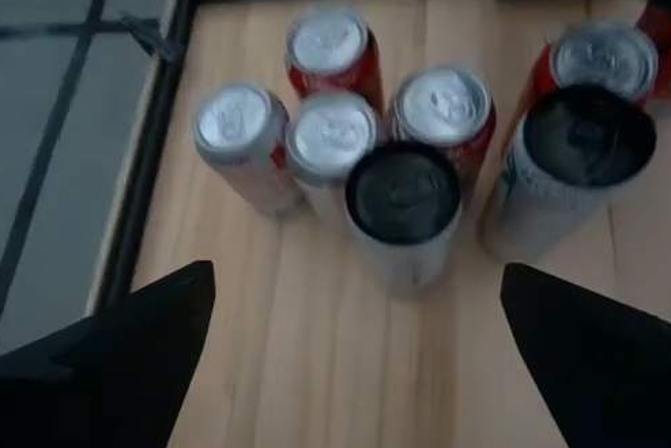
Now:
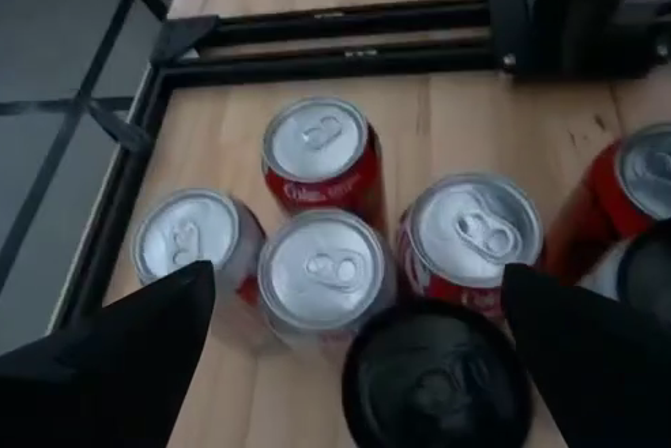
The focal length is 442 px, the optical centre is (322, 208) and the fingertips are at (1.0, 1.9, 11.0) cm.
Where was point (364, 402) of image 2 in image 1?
[359, 200]
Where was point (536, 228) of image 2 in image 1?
[487, 102]
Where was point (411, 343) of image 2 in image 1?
[389, 169]
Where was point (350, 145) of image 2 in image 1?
[354, 45]
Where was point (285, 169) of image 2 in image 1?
[303, 65]
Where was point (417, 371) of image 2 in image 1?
[392, 182]
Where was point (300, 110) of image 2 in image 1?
[313, 19]
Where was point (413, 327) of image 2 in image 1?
[392, 160]
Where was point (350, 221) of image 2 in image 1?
[352, 101]
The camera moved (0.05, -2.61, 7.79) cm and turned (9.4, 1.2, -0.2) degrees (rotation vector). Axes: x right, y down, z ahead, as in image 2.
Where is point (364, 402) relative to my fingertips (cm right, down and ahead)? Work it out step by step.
Match in image 1: (359, 200)
Lens distortion: small
Without the rotation = (359, 200) rotated by (-9.4, -1.2, 0.2) degrees = (350, 273)
Disparity in y = 273 − 402 = -129 px
Pixels from centre = 273 − 208 = 65 px
Depth = (focal length × move down − pixels from centre × move ahead) ÷ disparity = (442 × (-2.61) − 65 × 7.79) ÷ (-129) = (-1153.62 − 506.35) ÷ (-129) = -1659.97 ÷ (-129) = 12.9 cm
Right of the camera = (x − centre x) × depth ÷ focal length = (364 − 322) × 12.9 ÷ 442 = 1.2 cm
Down from the camera = (y − centre y) × depth ÷ focal length = (402 − 208) × 12.9 ÷ 442 = 5.7 cm
Offset = (right, down, depth) − fingertips = (1.2, 5.7, 12.9) − (1.0, 1.9, 11.0) = (0.2, 3.8, 1.9) cm
Between the fingers? no
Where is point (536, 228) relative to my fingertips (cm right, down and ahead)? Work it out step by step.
Match in image 1: (487, 102)
Lens distortion: small
Without the rotation = (487, 102) rotated by (-9.4, -1.2, 0.2) degrees = (473, 177)
Disparity in x = 473 − 536 = -63 px
Pixels from centre = 473 − 322 = 151 px
Depth = (focal length × move right − pixels from centre × move ahead) ÷ disparity = (442 × 0.05 − 151 × 7.79) ÷ (-63) = (22.1 − 1176.29) ÷ (-63) = -1154.19 ÷ (-63) = 18.3 cm
Right of the camera = (x − centre x) × depth ÷ focal length = (536 − 322) × 18.3 ÷ 442 = 8.9 cm
Down from the camera = (y − centre y) × depth ÷ focal length = (228 − 208) × 18.3 ÷ 442 = 0.8 cm
Offset = (right, down, depth) − fingertips = (8.9, 0.8, 18.3) − (1.0, 1.9, 11.0) = (7.9, -1.1, 7.3) cm
Between the fingers? no
